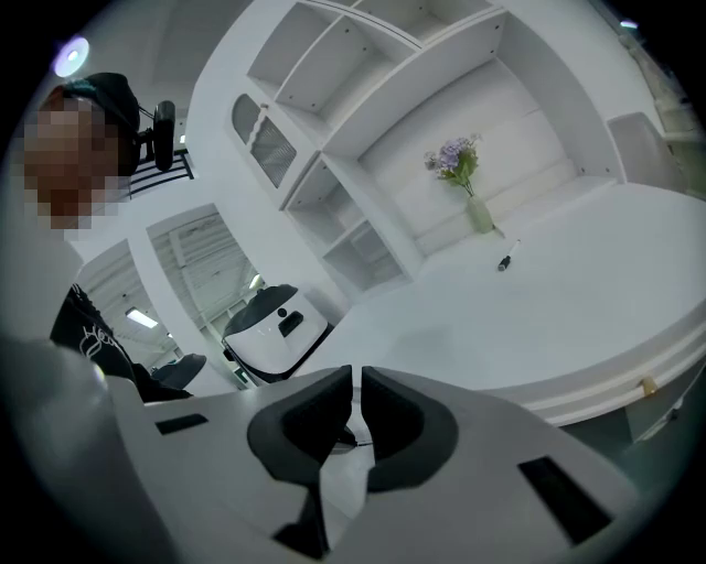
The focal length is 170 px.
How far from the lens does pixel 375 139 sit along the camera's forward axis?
21.17 inches

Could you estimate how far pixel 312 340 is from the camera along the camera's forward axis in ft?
3.080

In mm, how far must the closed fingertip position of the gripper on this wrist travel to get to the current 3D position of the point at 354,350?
304

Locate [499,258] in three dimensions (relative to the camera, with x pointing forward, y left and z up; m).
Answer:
(0.306, -0.325, 0.058)

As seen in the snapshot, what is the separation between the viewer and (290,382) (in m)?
0.082

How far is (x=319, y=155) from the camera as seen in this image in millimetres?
453

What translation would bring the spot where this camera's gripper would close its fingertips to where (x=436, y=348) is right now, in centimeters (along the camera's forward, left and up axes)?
(12.7, -13.2, -4.7)

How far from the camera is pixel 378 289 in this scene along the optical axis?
69.9 centimetres

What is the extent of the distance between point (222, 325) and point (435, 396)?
20.295ft

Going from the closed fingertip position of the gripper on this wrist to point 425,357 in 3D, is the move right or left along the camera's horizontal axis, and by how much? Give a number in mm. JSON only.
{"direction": "right", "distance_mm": 114}

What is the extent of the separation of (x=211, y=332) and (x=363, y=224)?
595.5 cm

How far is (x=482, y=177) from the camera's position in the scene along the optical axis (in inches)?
17.52

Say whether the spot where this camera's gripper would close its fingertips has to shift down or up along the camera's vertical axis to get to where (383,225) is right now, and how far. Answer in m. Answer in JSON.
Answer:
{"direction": "up", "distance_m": 0.243}

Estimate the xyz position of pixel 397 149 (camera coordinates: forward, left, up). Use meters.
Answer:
(0.538, -0.165, 0.531)

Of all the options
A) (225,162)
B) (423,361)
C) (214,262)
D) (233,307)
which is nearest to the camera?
(423,361)

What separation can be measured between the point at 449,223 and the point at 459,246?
0.117 meters

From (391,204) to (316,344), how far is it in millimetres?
858

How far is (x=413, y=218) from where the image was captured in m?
0.649

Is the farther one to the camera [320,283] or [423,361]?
[320,283]

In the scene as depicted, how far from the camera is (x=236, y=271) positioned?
3764 mm

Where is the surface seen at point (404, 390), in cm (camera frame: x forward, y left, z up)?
(7.5, -2.5, -5.5)

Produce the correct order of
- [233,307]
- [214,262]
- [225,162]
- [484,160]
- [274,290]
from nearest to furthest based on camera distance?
[484,160], [274,290], [225,162], [214,262], [233,307]

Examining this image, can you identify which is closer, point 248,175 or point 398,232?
point 398,232

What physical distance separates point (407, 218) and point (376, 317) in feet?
1.470

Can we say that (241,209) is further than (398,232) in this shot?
Yes

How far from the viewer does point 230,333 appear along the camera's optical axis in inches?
30.81

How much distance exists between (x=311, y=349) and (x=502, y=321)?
935 mm
